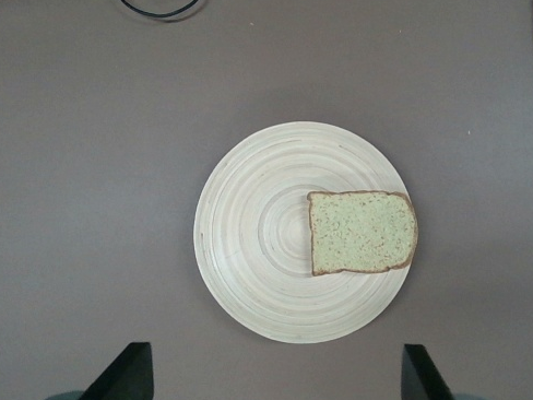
> How much does the wrist need to advance for the fingertips to be even with the plate located at (258, 259) (inches)?
about 17.2 in
> Looking at the image, how far left or right of the fingertips is the plate located at (258, 259) (inches)?
2.2 in left
